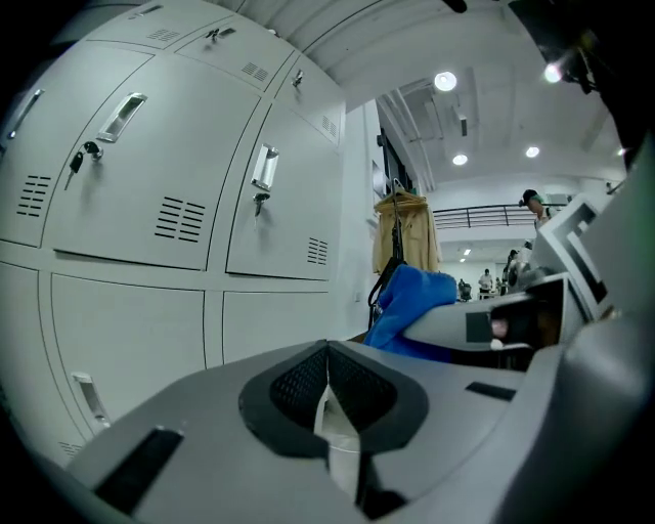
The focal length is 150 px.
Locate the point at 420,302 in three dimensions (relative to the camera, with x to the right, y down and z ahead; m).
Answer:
(0.069, 0.028, 0.103)

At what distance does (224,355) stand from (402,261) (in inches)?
40.74

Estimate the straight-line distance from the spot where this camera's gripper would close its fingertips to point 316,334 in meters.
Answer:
0.304

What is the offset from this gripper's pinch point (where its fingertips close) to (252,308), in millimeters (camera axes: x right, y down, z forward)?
(-145, 28, 152)

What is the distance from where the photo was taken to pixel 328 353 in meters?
0.098

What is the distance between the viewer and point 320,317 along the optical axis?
0.395 meters

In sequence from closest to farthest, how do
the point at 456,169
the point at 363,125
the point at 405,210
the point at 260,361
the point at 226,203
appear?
the point at 260,361
the point at 226,203
the point at 405,210
the point at 363,125
the point at 456,169

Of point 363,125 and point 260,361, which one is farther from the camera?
point 363,125

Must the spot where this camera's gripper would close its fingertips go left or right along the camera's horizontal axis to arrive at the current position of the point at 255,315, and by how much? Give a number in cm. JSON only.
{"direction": "left", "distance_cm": 14.2}

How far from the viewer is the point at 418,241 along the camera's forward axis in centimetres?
119.3

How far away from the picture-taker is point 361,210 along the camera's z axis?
152.0 cm

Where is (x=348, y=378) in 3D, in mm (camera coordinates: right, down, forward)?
(13, 69, 81)

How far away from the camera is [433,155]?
13.654 ft

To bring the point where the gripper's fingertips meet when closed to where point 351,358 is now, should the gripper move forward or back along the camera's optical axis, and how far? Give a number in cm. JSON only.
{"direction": "back", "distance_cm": 3.0}

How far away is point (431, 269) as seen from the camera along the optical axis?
3.485 ft

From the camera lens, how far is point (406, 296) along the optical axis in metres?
0.109

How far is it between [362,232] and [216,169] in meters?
1.426

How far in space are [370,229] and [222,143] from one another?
1.607 metres

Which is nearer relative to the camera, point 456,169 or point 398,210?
point 398,210

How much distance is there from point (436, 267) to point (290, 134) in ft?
4.040

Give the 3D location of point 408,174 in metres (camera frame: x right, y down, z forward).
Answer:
(3.077, -3.393, 4.947)

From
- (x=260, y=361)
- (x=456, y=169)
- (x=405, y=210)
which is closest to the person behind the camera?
(x=260, y=361)

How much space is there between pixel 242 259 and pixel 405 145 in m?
5.718

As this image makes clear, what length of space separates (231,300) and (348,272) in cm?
113.4

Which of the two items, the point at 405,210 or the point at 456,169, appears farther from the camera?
the point at 456,169

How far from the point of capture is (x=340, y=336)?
1213 mm

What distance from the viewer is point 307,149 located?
35.8cm
